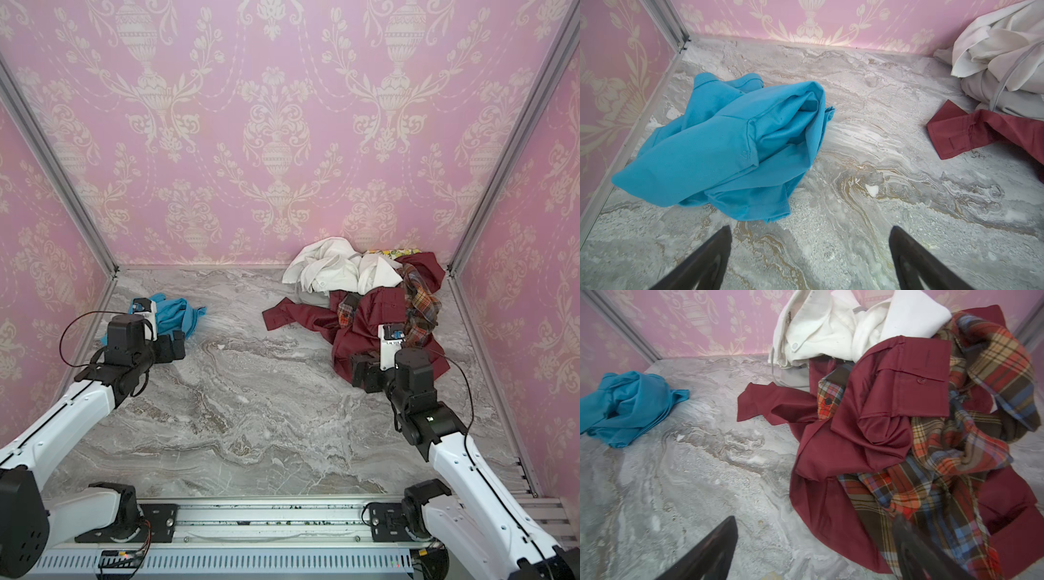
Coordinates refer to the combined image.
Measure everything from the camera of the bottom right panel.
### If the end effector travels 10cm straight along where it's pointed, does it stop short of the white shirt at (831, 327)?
Yep.

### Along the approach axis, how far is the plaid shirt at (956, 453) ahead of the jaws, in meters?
0.072m.

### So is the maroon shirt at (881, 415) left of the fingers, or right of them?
Right.

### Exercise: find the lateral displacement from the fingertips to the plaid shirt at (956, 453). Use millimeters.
Right 145mm.

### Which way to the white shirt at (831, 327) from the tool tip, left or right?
Right.

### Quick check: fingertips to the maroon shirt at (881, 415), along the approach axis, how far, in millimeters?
129mm.

